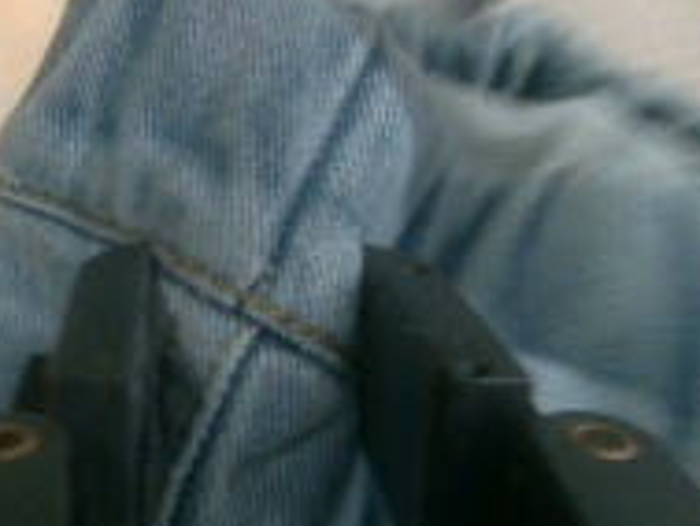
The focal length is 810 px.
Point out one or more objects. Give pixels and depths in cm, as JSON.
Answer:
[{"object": "denim jeans", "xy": [209, 124], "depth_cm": 10.7}]

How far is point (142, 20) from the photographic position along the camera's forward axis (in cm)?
11.5

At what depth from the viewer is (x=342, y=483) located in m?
0.098

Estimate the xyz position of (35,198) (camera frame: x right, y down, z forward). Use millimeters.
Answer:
(-44, -9, 106)

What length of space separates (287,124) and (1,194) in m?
0.042

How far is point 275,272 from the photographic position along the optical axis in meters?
0.097

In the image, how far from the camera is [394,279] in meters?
0.097

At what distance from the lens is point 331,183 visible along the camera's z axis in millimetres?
105

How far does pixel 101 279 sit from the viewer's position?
0.293ft

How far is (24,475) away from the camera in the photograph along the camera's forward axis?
0.060 metres

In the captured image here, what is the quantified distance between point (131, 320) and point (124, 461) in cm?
1.5

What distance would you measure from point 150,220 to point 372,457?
1.58 inches

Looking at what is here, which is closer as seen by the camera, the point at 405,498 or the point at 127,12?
the point at 405,498

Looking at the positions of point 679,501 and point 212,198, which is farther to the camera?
point 212,198

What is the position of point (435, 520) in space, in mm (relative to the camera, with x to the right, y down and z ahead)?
(8, 25, 80)

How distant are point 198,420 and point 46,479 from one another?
32mm

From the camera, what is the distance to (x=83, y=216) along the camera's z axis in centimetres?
10.5
